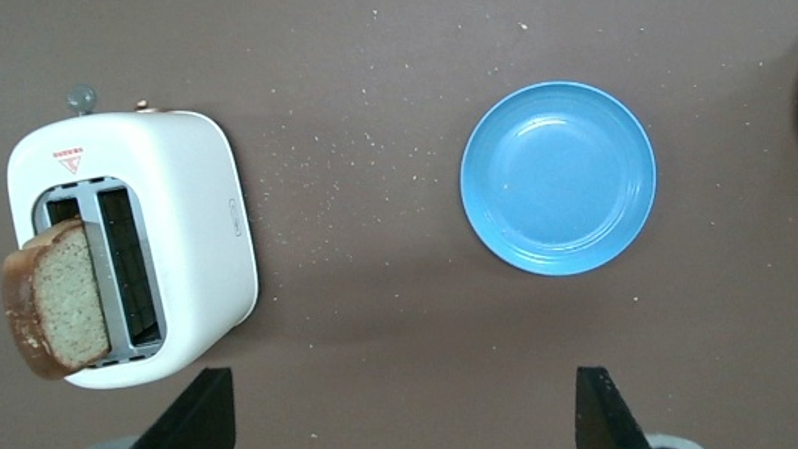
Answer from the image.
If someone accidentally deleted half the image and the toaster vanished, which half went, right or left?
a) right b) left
b

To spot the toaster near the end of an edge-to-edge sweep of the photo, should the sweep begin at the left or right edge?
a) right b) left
a

